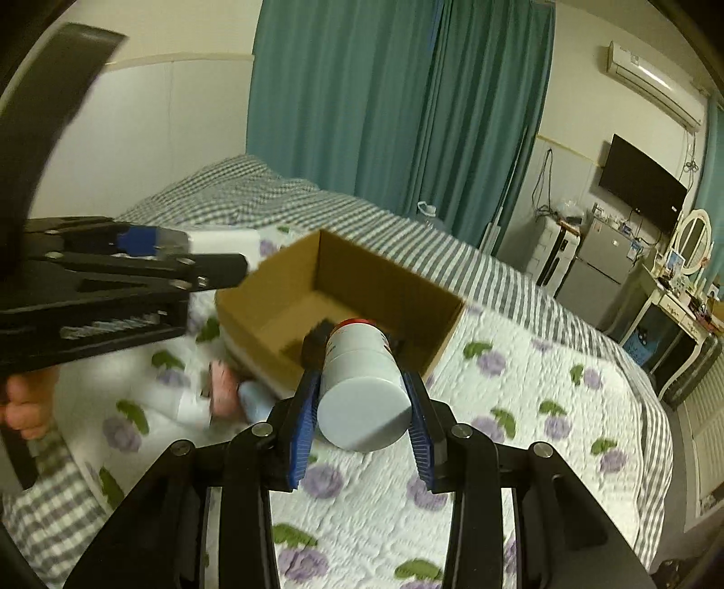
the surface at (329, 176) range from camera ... 1450 mm
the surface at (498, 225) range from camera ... 1994 mm
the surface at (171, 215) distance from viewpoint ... 436 mm
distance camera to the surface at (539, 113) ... 1354 mm
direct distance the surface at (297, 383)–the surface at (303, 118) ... 1349 mm
